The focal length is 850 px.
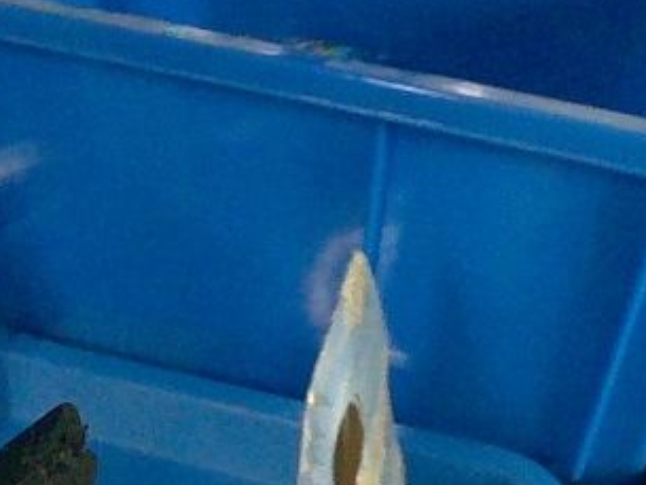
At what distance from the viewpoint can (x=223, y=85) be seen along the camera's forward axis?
299mm

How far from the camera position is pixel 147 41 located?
0.296 meters

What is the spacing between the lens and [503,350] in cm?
32.5

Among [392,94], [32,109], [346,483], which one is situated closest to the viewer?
[346,483]

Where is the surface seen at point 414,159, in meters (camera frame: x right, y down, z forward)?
(0.032, -0.029, 0.292)

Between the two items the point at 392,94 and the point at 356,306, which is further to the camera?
the point at 392,94

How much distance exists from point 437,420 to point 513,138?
0.134 meters

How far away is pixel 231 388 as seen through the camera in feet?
1.198

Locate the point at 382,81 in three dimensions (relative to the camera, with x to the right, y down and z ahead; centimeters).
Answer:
(2.0, -5.3, 27.9)

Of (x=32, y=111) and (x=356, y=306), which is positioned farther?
(x=32, y=111)

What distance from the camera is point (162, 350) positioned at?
377 millimetres

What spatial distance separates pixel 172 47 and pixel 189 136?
3.5 centimetres

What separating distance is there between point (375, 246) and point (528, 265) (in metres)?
0.056

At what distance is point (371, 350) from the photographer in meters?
0.224

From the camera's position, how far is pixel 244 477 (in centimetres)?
35.6

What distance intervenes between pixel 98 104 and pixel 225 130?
51mm

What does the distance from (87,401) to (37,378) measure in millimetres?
26

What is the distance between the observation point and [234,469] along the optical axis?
35.7cm

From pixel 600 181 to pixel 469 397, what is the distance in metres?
0.110

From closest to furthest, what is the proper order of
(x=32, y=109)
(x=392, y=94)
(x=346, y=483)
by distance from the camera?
(x=346, y=483)
(x=392, y=94)
(x=32, y=109)

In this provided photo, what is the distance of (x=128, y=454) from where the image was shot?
0.367m

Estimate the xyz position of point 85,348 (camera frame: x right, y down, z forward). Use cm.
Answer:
(-10.8, 4.8, 39.2)

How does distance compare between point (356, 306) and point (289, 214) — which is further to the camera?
point (289, 214)
